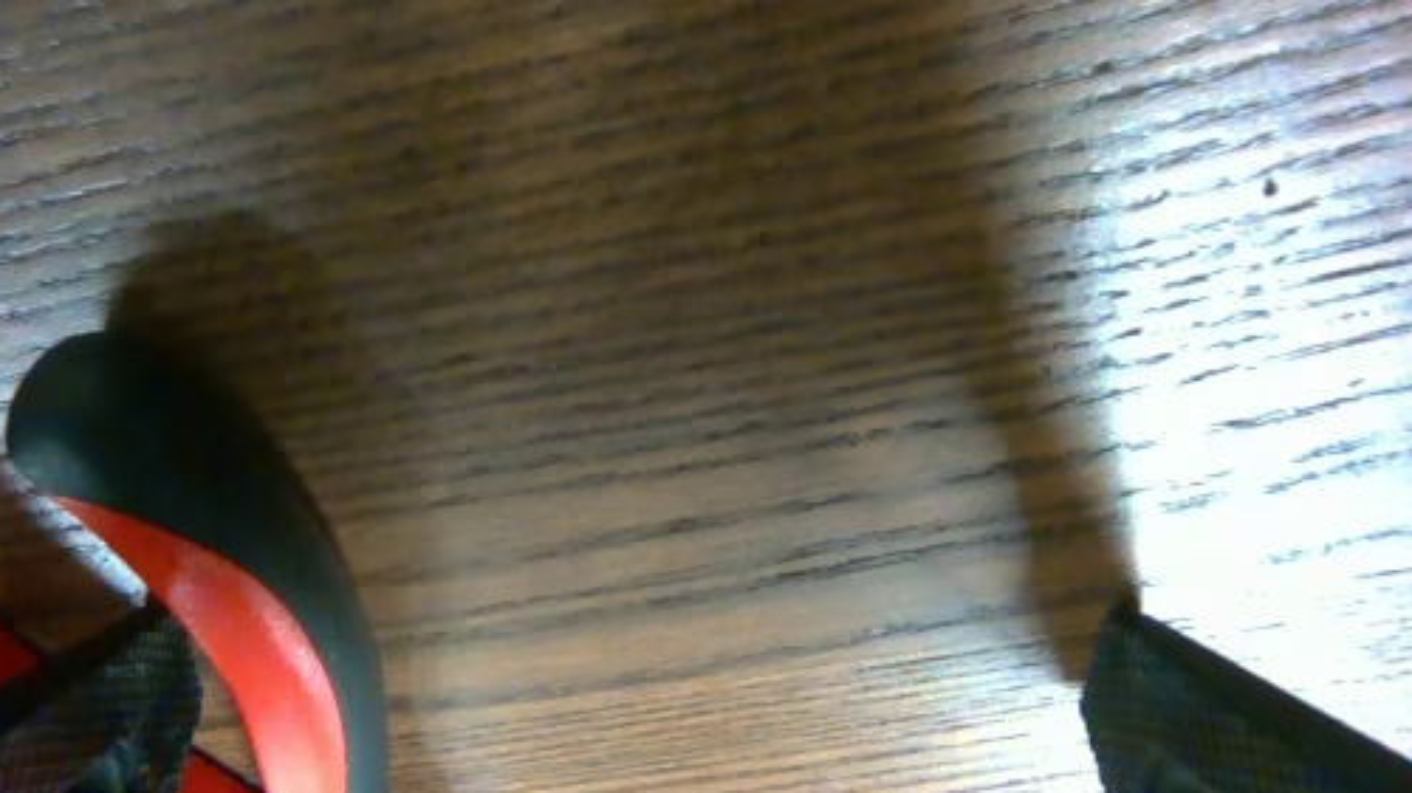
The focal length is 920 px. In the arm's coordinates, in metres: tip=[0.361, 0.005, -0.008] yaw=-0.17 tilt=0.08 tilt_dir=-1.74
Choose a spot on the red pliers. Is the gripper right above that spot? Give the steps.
Red pliers: pixel (142, 444)
Going straight down, the gripper lands at: (636, 643)
Offset right in the picture ≈ -0.038 m
Offset up in the picture ≈ 0.034 m
Picture right, in the arm's axes = (cos(yaw), sin(yaw)) = (cos(-0.17), sin(-0.17)) = (0.986, -0.169)
Picture up, in the arm's axes = (-sin(yaw), cos(yaw)) = (0.169, 0.986)
Move = offset right * picture right + offset up * picture up = -0.038 * (0.986, -0.169) + 0.034 * (0.169, 0.986) = (-0.032, 0.040) m
New position = tip + move = (0.361, 0.005) + (-0.032, 0.040) = (0.329, 0.045) m
Distance to move = sqrt((-0.032)^2 + 0.040^2) = 0.051 m
Lined up (within 0.02 m)? 0.051 >= 0.02, so no
